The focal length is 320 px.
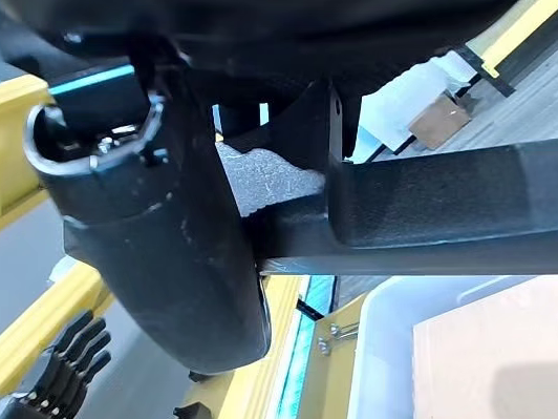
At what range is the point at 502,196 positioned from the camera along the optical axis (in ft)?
0.271

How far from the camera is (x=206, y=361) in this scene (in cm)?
8.0

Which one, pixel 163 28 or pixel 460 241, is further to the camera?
pixel 460 241

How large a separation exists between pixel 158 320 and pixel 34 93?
33.14 inches

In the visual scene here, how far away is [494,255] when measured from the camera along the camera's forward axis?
0.271 ft

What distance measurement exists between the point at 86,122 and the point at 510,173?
9.9 cm

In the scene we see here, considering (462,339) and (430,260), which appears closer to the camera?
(430,260)

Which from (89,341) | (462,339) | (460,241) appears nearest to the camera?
(460,241)

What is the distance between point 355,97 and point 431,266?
0.171 feet

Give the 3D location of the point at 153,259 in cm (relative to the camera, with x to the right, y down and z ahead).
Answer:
(-2.5, 1.0, 6.1)

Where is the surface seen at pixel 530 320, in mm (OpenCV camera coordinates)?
(347, 154, 460)

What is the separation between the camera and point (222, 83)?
7.5 centimetres

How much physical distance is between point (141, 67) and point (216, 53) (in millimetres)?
13

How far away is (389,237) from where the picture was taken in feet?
0.271

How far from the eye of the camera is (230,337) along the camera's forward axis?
0.253 feet

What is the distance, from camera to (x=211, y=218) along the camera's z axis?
6.4cm

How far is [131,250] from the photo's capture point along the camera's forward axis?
0.196 feet

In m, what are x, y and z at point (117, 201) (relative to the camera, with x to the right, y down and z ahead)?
(-0.028, -0.002, 0.054)

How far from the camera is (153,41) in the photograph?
0.172 ft

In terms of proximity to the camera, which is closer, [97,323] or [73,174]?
[73,174]

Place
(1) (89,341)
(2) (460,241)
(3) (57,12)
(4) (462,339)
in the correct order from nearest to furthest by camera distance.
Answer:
(3) (57,12) < (2) (460,241) < (1) (89,341) < (4) (462,339)

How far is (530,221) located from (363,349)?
59.0 centimetres

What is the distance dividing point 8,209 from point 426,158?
3.468ft
